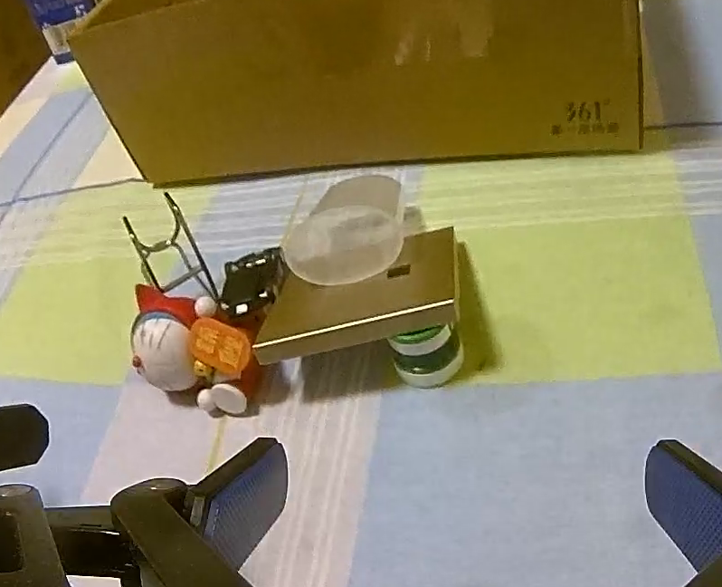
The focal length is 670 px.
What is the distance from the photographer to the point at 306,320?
288mm

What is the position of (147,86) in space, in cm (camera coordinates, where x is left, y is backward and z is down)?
(13.5, -38.9, -12.5)

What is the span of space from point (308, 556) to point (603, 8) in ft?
0.904

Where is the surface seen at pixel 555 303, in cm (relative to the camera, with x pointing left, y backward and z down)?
(-8.8, -29.9, 0.4)

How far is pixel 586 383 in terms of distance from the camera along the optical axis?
0.875 ft

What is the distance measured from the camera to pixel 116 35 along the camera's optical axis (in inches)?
14.28

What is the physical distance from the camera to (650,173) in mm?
336

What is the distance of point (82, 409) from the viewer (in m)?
0.341

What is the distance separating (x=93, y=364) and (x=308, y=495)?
0.165 metres

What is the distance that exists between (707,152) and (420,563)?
0.266 m

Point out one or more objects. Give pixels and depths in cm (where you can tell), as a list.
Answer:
- green-white bottle (429,359): 28.0 cm
- open cardboard box (379,60): 34.1 cm
- flat grey slab (370,309): 27.8 cm
- clear plastic cup (347,232)

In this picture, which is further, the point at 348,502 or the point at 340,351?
the point at 340,351

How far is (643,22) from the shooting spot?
0.436 m

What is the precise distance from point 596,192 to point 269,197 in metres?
0.198

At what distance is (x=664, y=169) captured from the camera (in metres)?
0.335

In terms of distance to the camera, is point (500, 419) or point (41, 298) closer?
point (500, 419)

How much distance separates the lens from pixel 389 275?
0.305 metres

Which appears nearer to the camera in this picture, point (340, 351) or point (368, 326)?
point (368, 326)
